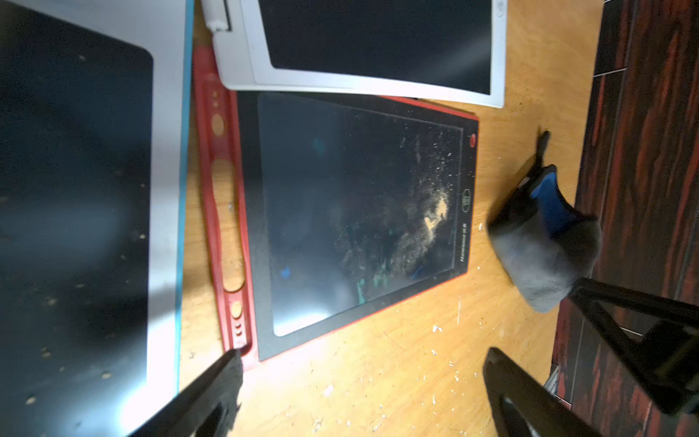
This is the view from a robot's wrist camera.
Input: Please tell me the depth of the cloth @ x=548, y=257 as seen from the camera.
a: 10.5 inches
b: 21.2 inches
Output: a
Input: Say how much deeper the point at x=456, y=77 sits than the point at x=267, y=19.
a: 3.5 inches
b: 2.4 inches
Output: a
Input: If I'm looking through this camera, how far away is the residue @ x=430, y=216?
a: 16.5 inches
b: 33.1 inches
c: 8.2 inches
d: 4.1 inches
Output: c
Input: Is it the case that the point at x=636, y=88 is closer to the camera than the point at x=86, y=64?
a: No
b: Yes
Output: a
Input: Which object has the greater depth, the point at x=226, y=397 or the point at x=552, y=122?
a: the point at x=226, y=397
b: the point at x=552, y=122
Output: b
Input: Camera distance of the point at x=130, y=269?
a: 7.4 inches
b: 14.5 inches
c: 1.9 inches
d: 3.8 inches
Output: d
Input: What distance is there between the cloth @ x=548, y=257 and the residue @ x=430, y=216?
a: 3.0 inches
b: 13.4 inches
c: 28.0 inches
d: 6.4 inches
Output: d
